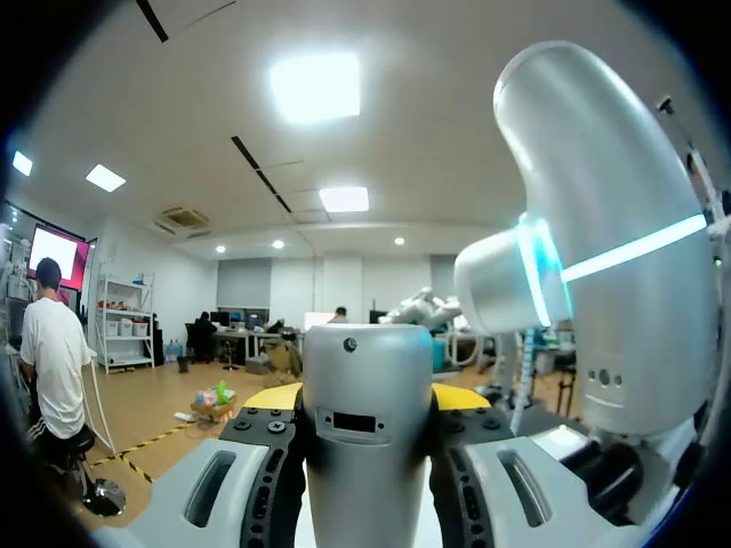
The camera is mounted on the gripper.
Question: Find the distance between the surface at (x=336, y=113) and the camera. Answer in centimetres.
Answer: Approx. 155.0cm

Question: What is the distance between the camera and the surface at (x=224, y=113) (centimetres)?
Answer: Approx. 134.9cm

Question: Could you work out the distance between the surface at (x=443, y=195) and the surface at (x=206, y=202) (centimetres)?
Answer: Approx. 330.0cm

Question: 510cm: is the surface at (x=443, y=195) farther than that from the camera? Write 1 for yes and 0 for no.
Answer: 0

